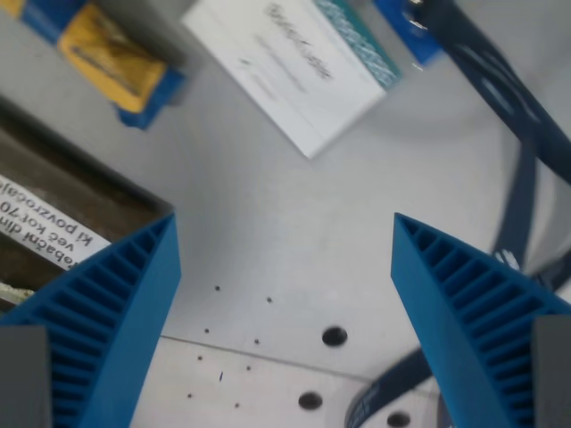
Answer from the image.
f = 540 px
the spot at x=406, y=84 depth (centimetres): 30.5
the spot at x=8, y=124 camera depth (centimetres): 30.8
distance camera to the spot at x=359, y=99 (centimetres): 30.8
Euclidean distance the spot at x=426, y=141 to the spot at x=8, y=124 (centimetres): 24.0
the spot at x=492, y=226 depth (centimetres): 34.3
